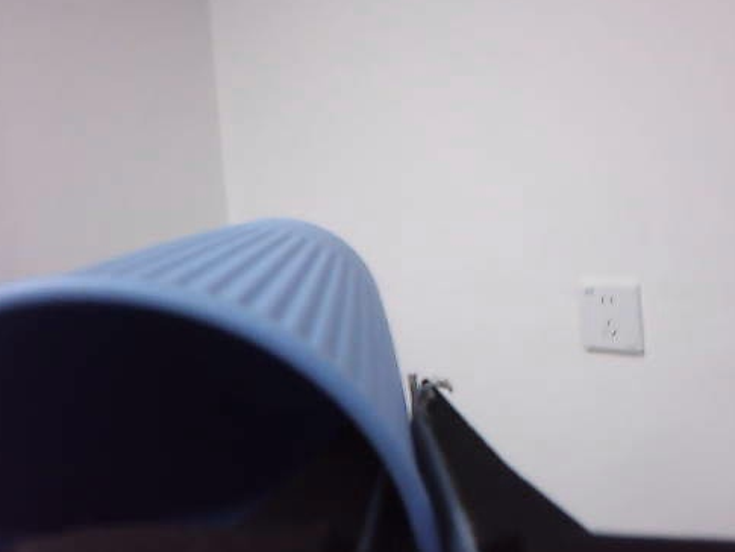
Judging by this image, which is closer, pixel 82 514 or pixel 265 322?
pixel 265 322

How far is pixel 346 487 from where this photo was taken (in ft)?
0.29

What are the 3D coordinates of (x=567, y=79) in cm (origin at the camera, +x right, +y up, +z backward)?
(25.8, 25.4, -86.7)

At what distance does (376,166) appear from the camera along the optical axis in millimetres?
1104

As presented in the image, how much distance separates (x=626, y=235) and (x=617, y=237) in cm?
1.2

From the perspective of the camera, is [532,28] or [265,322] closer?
[265,322]

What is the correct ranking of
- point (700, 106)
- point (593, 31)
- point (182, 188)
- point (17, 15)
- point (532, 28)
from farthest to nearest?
1. point (182, 188)
2. point (17, 15)
3. point (532, 28)
4. point (593, 31)
5. point (700, 106)

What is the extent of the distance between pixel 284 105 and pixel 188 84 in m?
0.20

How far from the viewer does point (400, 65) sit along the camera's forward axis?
41.01 inches

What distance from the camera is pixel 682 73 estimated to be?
30.04 inches

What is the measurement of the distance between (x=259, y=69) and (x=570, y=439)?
2.703ft

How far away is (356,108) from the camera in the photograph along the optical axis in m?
1.11

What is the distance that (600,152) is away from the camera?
0.85 m

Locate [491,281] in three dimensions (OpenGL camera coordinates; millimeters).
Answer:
(183, -8, -995)

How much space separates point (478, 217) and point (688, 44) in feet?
1.18

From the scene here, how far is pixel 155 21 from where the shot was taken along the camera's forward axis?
122.0cm

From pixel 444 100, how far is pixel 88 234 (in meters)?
0.63

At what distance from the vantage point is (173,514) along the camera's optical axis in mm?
157

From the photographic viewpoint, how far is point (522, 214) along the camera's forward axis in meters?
0.94

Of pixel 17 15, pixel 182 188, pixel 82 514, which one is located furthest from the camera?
pixel 182 188

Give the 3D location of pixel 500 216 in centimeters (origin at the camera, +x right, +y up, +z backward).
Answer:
(19.1, 8.6, -96.7)

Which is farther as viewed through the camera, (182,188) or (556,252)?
(182,188)
